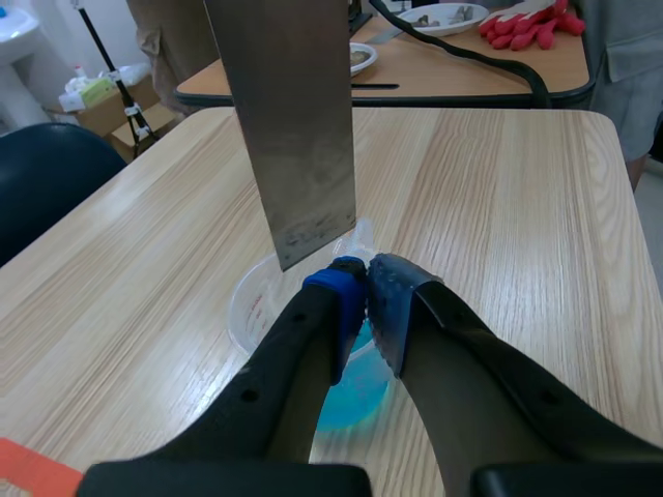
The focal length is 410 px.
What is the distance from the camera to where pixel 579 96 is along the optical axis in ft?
1.73

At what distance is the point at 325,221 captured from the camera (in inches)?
7.34

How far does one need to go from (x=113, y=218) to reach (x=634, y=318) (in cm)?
51.0

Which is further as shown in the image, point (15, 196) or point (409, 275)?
point (15, 196)

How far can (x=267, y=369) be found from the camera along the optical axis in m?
0.08

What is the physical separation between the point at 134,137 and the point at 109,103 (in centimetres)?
23.6

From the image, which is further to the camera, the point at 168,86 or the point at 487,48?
the point at 168,86

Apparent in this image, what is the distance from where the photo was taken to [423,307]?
99 millimetres

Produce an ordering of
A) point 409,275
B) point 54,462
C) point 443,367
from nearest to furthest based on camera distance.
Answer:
point 443,367, point 409,275, point 54,462

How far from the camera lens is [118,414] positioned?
284mm

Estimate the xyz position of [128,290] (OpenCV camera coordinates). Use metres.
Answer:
(-0.192, 0.031, 0.378)

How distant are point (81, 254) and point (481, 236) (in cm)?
40.6

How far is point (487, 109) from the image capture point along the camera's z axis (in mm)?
529

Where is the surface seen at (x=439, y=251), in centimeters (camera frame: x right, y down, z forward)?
(9.1, -0.5, 35.3)

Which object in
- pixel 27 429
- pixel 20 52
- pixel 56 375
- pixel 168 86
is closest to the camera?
pixel 27 429

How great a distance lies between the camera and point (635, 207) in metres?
0.36

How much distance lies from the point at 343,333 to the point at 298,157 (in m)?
0.07

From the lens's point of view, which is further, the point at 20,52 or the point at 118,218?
the point at 20,52

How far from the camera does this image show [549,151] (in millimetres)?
438

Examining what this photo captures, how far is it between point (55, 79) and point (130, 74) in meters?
0.46

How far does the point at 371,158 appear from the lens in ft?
1.57

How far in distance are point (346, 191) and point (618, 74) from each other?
2.792ft

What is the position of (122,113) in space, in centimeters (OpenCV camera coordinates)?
(-100.9, -68.5, 192.2)
